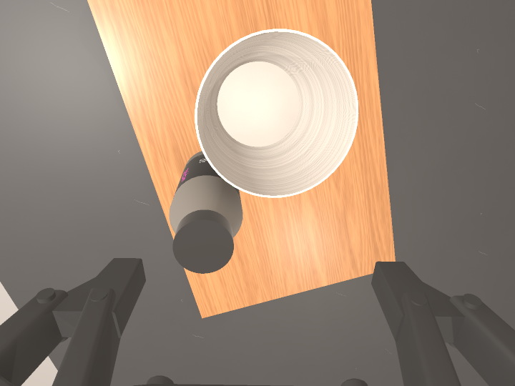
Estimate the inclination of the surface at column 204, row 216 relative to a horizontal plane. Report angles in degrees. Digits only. 88
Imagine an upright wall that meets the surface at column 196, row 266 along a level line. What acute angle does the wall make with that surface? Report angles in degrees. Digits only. 90
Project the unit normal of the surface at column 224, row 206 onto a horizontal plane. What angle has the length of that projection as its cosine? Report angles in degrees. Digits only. 20
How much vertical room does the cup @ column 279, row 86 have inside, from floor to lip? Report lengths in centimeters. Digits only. 9.2
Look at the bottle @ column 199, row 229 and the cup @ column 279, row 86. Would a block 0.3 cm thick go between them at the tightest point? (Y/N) Y
